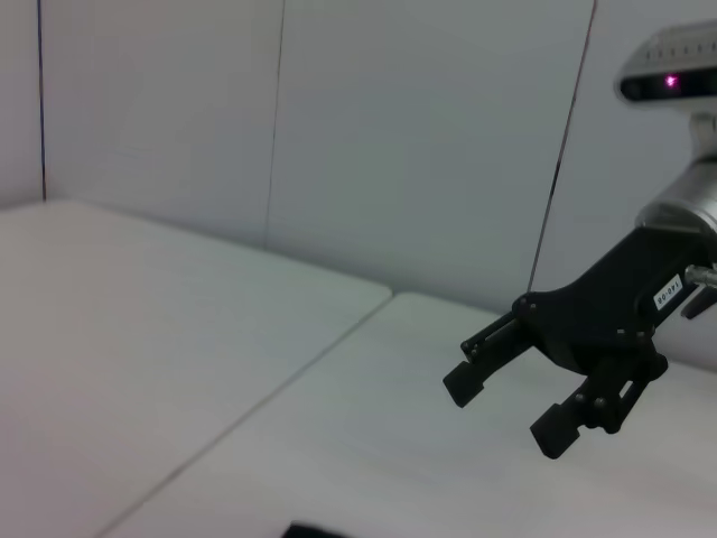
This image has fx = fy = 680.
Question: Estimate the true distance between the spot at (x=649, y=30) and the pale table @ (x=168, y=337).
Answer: 58.0 cm

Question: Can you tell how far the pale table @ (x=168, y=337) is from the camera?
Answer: 67.4 cm

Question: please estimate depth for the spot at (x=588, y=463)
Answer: 56.8 cm

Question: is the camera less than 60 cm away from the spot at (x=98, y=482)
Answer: Yes

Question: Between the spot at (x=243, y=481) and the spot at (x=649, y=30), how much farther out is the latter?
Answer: 22.2 cm

